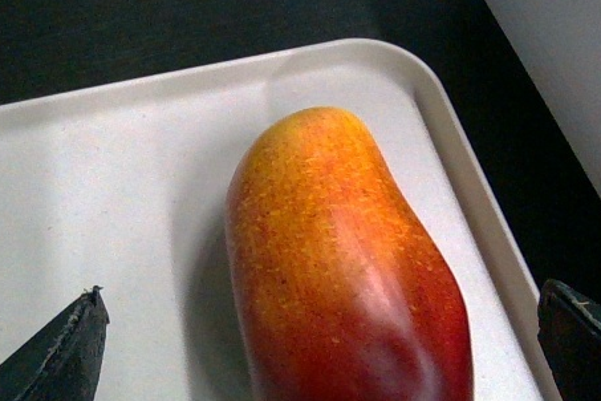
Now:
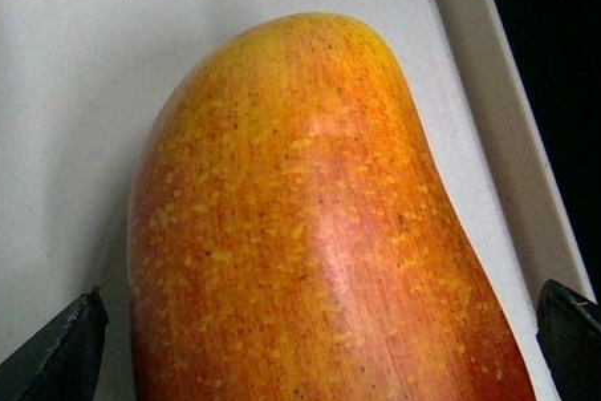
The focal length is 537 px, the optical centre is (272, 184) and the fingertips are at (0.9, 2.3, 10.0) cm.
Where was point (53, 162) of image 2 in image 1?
[177, 207]
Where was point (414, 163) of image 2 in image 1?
[373, 169]
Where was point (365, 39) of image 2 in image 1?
[344, 115]
